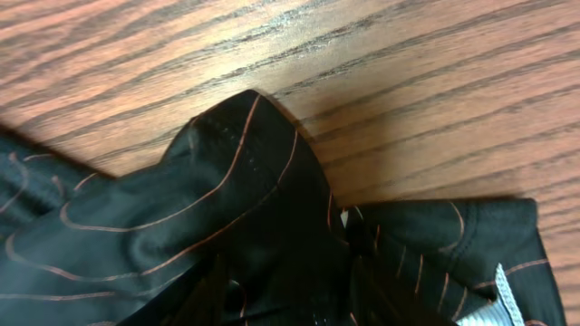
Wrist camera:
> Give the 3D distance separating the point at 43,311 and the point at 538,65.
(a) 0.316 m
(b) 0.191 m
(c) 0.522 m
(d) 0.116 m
(b)
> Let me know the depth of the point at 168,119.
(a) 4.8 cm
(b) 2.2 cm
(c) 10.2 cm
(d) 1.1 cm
(c)
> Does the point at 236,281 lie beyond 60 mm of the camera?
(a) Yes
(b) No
(a)
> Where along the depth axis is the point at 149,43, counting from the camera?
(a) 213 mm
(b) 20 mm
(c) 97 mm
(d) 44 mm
(c)
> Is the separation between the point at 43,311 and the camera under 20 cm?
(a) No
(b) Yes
(b)
